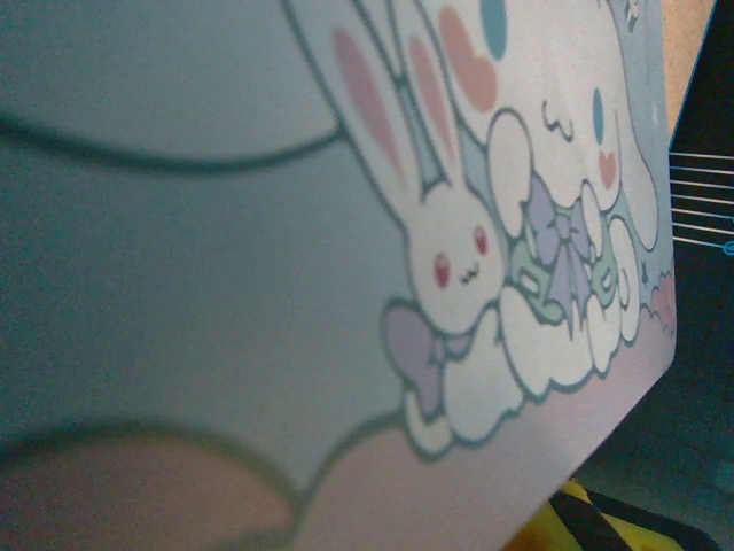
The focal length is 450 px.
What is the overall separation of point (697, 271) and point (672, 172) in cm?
13.7

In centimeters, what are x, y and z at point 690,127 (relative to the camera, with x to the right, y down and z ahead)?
(43.2, -19.6, 58.9)

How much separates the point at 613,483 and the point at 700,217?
38.0 centimetres

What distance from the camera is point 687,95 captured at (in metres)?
0.59

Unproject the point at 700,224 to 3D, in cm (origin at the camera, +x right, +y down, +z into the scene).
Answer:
(43.5, -6.6, 57.6)

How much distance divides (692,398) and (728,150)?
0.32 m

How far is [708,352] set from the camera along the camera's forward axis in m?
0.56

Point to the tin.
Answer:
(229, 230)

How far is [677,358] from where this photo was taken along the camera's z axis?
583 mm

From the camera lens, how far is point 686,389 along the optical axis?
1.880 feet

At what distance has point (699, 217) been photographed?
0.58m

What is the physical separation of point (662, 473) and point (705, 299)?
0.24 meters

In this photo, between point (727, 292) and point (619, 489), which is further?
point (619, 489)

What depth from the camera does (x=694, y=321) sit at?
0.57 metres

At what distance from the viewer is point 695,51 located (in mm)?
516

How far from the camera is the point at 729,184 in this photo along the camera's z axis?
1.833 feet
